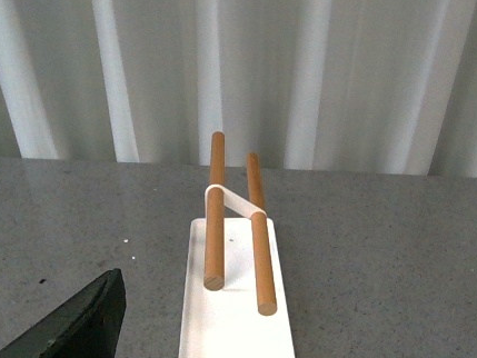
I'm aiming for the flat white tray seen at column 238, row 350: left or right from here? left
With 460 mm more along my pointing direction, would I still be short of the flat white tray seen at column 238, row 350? Nope.
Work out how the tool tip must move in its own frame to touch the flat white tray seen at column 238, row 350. Left 28 mm, down 263 mm, forward 208 mm.
